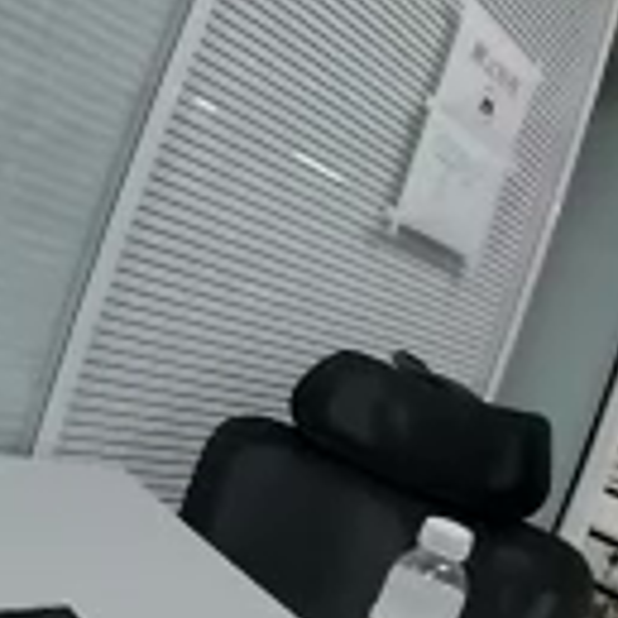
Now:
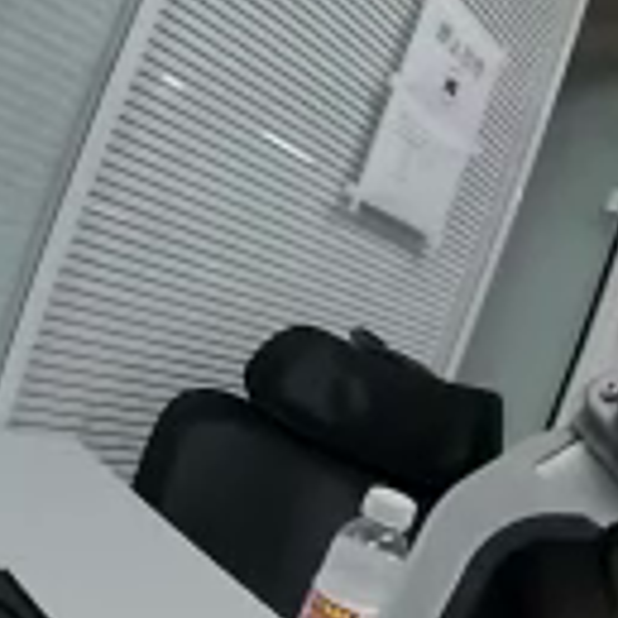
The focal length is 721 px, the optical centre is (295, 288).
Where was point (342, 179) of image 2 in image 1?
[381, 202]
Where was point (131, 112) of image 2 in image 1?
[171, 140]
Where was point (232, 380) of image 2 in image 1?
[278, 407]
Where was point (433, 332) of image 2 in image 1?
[474, 353]
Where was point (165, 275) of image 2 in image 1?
[206, 301]
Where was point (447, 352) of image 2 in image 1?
[488, 373]
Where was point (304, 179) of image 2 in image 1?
[343, 203]
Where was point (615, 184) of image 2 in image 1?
out of view
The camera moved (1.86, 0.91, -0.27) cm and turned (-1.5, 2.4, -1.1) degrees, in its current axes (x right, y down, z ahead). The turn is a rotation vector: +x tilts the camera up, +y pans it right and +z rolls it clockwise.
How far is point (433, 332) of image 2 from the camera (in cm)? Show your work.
In image 1: (474, 353)
Lens distortion: small
Without the rotation = (474, 353) rotated by (1.5, -2.4, 1.1) degrees = (441, 337)
Disparity in x = 441 - 433 = 8 px, too small to triangulate
Depth ≈ 170.3 cm
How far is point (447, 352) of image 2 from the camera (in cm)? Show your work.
In image 1: (488, 373)
Lens distortion: small
Without the rotation = (488, 373) rotated by (1.5, -2.4, 1.1) degrees = (454, 356)
Disparity in x = 454 - 447 = 7 px, too small to triangulate
Depth ≈ 177.2 cm
